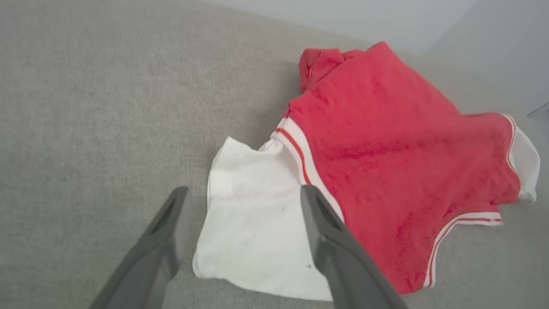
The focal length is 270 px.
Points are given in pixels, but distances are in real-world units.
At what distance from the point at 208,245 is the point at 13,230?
0.120 meters

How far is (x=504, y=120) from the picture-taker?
13.75 inches

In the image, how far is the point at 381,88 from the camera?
0.262 meters

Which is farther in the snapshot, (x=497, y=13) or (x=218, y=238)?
(x=497, y=13)

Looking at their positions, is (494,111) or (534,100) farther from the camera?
(534,100)

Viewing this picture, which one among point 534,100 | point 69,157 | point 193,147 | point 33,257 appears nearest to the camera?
point 33,257

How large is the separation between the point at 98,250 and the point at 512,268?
16.72 inches

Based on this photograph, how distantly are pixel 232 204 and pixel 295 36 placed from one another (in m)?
0.280

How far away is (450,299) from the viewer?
26.4 cm

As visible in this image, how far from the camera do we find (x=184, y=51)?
28.1 cm

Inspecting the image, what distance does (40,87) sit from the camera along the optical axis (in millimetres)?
200

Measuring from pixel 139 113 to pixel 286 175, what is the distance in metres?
0.133

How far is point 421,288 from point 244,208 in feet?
0.607

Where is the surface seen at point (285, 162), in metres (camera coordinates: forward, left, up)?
(0.226, -0.008, -0.007)

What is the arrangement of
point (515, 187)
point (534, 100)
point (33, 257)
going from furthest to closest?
point (534, 100) > point (515, 187) > point (33, 257)

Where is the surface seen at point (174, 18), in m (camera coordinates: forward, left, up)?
(0.309, 0.114, 0.155)

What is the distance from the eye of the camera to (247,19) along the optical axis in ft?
1.219

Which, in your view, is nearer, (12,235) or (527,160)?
(12,235)

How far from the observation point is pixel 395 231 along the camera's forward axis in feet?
0.816

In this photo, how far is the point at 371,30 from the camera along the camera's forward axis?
0.675 metres

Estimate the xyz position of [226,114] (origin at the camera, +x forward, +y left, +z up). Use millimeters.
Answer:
(255, 45, 37)

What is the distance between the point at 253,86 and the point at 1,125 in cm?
21.2

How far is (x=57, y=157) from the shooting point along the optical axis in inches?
7.01
